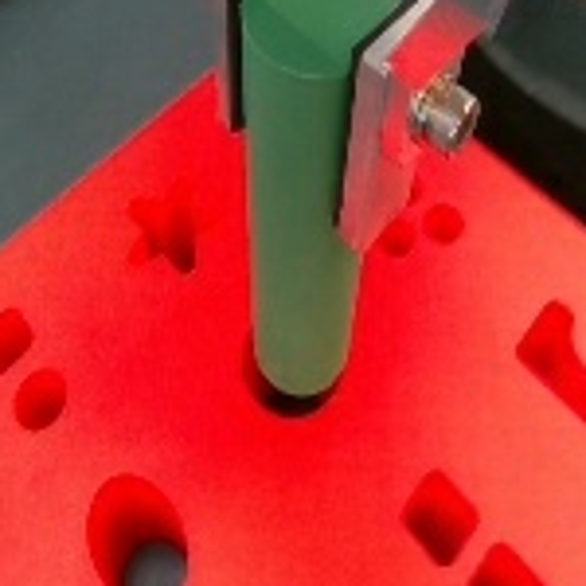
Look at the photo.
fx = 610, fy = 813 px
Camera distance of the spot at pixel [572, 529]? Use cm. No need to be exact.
The depth is 19 cm.
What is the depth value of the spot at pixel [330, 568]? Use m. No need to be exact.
0.18 m from the camera.
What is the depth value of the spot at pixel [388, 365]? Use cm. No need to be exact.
About 21 cm from the camera.
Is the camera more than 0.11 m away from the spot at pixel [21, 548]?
yes
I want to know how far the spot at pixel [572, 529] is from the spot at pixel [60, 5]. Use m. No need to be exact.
Straight line: 0.36 m.
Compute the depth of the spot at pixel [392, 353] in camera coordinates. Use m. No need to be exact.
I'd estimate 0.22 m.
